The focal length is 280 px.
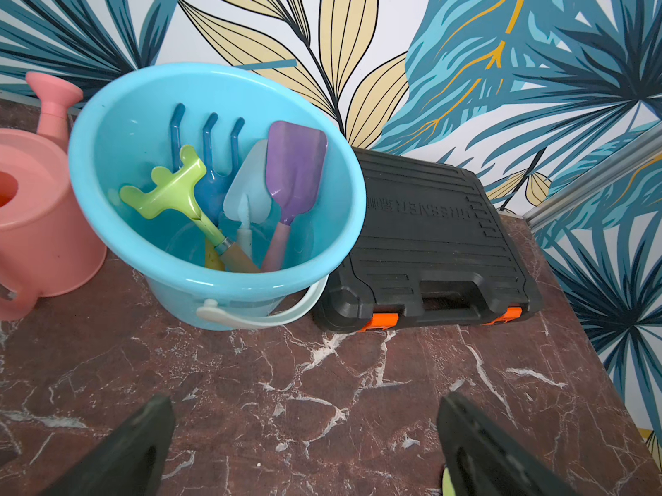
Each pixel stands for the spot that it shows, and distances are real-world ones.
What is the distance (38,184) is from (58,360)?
0.155 meters

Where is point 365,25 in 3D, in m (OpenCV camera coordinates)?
(0.043, -0.276, 0.372)

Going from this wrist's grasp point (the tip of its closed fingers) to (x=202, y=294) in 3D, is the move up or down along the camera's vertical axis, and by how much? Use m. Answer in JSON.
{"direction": "up", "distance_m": 0.024}

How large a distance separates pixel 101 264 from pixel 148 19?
28.9 centimetres

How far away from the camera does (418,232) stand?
1.375 ft

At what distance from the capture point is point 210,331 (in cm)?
30.8

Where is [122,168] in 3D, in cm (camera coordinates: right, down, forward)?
(-17.0, -6.1, 21.1)

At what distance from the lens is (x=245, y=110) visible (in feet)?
0.920

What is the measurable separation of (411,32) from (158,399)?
0.472 metres

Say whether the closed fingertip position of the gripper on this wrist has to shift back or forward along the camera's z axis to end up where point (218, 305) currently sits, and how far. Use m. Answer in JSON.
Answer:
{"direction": "forward", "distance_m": 0.068}

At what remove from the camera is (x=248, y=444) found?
0.274 meters

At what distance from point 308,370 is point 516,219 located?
2.073 feet

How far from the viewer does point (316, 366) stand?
34.1 centimetres

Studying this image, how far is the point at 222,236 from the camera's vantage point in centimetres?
27.4

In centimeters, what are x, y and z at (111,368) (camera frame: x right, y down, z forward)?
(-21.7, 11.1, 25.4)

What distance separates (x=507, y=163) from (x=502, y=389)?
0.418 metres

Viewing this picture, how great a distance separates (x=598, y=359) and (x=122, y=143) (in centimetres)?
80.2

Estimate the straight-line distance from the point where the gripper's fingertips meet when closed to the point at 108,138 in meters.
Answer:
0.216

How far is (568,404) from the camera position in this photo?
482mm

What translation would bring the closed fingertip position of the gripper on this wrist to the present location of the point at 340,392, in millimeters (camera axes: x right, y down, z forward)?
(18, 113, 243)

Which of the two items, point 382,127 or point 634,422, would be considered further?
point 634,422

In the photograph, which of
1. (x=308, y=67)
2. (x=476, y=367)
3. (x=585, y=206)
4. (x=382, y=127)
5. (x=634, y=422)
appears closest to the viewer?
(x=308, y=67)

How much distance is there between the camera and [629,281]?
605mm

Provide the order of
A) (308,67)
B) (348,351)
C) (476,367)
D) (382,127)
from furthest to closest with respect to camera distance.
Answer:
(382,127)
(476,367)
(308,67)
(348,351)

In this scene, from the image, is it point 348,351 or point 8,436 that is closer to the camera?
point 8,436

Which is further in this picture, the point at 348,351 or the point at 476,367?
the point at 476,367

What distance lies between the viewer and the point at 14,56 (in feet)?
1.082
